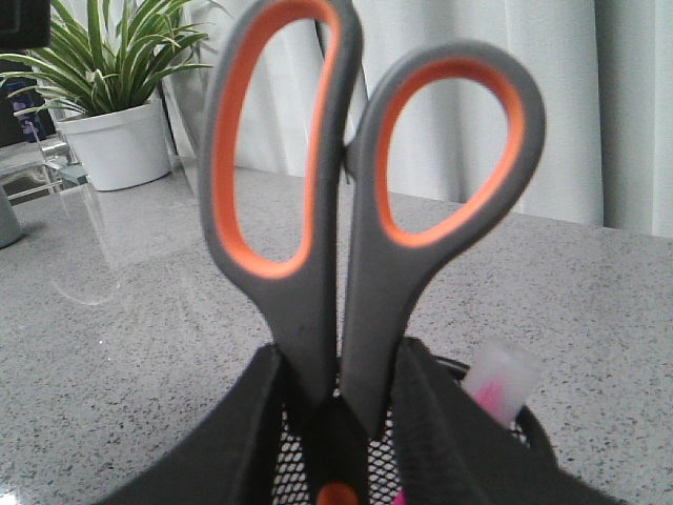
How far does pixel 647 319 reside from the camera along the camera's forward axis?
0.319 m

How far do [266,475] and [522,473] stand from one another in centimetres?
4.0

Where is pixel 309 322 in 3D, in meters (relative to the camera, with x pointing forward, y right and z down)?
(0.100, -0.006, 0.016)

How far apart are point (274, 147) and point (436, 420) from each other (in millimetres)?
777

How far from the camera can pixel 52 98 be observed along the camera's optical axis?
0.879 meters

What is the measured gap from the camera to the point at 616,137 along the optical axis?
43.8 cm

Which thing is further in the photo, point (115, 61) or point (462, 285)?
point (115, 61)

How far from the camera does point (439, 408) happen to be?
82 mm

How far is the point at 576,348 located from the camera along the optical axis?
30.3 cm

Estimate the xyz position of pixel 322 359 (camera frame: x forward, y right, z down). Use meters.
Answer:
(0.101, -0.004, 0.023)

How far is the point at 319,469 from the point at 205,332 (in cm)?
29.9

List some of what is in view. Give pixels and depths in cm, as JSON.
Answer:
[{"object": "orange-lined handles", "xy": [314, 263], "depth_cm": 9.7}, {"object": "potted plant", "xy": [115, 115], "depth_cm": 85.2}]

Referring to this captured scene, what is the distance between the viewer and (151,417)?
307mm

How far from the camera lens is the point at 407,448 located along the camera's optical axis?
0.318 feet

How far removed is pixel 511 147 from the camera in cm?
9.3

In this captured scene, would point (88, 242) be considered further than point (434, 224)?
Yes

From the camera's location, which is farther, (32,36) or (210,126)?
(32,36)

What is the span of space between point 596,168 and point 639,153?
3.3 centimetres
